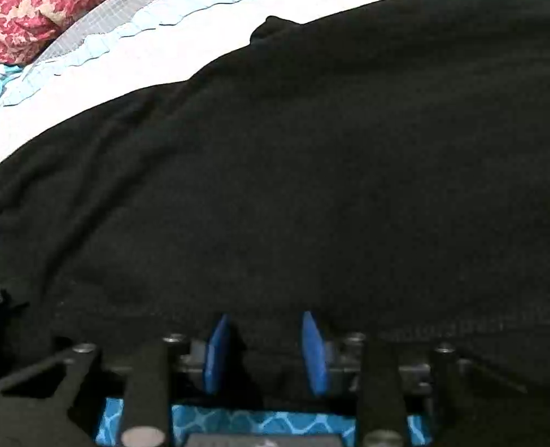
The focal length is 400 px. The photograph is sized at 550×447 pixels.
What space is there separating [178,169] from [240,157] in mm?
38

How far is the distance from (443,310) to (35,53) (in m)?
0.93

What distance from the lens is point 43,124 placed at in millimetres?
419

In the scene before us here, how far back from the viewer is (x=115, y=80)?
1.281 feet

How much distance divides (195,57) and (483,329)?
327 mm

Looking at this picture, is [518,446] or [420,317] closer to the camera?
[518,446]

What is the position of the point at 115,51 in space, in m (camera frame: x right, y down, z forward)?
(-0.198, -0.217, 0.452)

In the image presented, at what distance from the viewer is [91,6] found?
2.158ft

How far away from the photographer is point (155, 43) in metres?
0.41

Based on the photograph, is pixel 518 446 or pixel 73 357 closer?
pixel 518 446

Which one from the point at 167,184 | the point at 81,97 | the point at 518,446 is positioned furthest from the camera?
the point at 81,97

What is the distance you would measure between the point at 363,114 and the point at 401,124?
0.02 m

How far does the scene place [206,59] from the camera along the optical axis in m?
0.33

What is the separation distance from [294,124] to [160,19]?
0.38m

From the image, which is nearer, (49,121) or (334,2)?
(334,2)

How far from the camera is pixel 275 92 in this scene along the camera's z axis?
0.20 metres

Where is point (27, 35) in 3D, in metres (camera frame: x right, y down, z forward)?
(-0.531, -0.408, 0.696)

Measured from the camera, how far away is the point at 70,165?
255 millimetres

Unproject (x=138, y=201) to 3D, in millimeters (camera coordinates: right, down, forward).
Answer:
(-71, -12, 205)

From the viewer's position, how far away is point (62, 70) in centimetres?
53.6

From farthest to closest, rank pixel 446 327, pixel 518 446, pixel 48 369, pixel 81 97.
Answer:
pixel 81 97, pixel 446 327, pixel 48 369, pixel 518 446

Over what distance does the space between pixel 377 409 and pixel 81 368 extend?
59mm

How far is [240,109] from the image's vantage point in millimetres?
209
